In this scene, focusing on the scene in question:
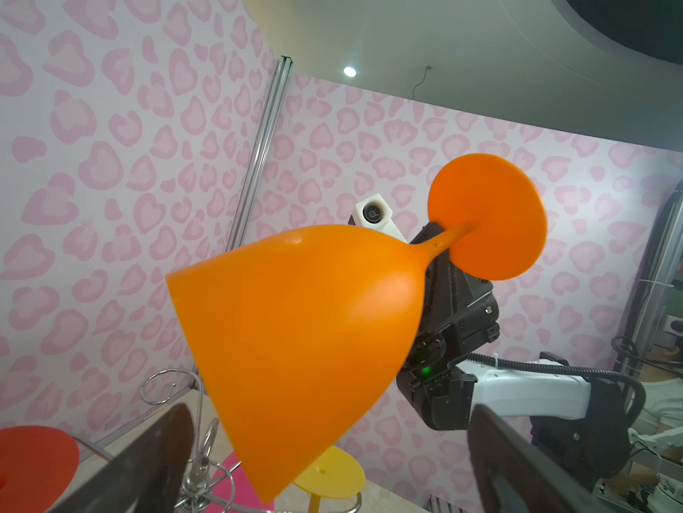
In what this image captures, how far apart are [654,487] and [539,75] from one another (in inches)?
88.16

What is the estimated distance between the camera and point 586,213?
0.731m

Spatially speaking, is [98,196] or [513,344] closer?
[98,196]

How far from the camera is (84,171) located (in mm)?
427

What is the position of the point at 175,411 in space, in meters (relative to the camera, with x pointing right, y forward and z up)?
(-0.051, 0.085, -0.044)

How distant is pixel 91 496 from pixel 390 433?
86.1cm

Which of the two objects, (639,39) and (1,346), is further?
(639,39)

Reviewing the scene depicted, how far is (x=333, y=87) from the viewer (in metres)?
0.835

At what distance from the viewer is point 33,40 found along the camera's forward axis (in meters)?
0.336

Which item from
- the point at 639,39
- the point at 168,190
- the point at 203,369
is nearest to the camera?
the point at 203,369

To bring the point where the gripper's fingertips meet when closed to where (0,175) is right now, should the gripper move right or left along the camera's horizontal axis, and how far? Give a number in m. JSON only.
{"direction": "left", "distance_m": 0.422}

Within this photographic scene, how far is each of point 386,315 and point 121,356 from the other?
0.698 metres

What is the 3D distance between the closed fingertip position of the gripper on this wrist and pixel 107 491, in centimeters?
5.7

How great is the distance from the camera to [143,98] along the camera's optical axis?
0.488 metres

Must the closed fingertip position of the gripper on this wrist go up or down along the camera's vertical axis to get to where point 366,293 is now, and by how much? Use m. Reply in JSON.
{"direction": "up", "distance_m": 0.038}

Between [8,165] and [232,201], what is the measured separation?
0.485 meters

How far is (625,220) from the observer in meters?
0.714

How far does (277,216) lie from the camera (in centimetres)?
85.6

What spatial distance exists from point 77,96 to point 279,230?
0.520 metres

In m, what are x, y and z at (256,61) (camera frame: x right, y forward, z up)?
(-0.225, 0.744, 0.479)

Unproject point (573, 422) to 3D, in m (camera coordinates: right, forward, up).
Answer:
(0.289, 0.374, -0.194)

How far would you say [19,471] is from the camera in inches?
6.55

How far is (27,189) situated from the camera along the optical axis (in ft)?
1.197

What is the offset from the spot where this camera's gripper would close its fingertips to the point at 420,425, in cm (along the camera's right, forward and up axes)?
(21.5, 68.8, -37.4)

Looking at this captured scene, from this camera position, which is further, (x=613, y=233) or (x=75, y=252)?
(x=613, y=233)

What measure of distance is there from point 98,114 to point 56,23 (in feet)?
0.349

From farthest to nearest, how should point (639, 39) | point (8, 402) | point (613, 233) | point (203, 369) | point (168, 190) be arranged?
point (639, 39), point (613, 233), point (168, 190), point (8, 402), point (203, 369)
